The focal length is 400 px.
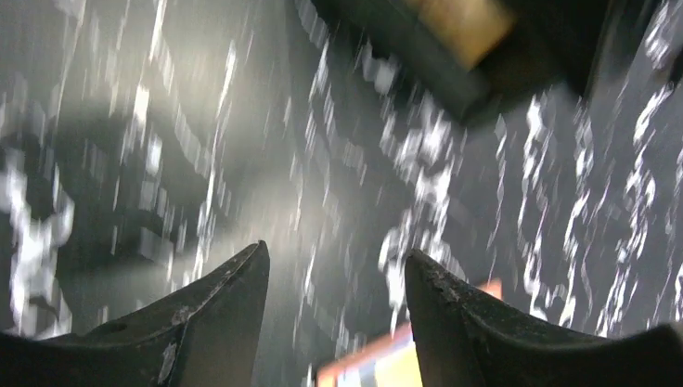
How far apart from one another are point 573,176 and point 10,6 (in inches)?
14.74

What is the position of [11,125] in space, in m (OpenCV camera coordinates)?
(-0.132, -0.027, 0.160)

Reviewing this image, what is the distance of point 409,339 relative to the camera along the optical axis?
10.64 inches

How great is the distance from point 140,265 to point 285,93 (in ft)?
0.37

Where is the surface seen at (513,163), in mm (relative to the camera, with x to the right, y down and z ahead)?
(128, -22, 299)

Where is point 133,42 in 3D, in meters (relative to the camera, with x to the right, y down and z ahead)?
(-0.090, -0.066, 0.175)

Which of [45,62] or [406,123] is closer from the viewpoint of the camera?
[45,62]

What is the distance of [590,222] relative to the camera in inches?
14.17

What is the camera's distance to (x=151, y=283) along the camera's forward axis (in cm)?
19.4

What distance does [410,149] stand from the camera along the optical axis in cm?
25.3

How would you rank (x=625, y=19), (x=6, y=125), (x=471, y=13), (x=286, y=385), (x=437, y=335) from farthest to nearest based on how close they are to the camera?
(x=286, y=385)
(x=471, y=13)
(x=6, y=125)
(x=625, y=19)
(x=437, y=335)

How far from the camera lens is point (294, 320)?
23.4 cm

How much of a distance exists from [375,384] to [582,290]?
0.24 meters

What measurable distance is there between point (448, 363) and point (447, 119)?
19.9 cm

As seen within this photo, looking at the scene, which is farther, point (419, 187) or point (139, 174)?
point (419, 187)

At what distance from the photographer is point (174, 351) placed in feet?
0.22

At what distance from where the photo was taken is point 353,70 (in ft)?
0.74

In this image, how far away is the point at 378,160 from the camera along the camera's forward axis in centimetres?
24.3

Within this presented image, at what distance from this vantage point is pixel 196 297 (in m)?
0.09

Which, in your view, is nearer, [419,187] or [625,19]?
[625,19]

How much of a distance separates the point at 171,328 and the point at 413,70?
0.19 metres

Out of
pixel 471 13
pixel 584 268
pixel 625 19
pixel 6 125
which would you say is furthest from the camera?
pixel 584 268

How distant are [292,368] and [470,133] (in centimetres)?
19.2
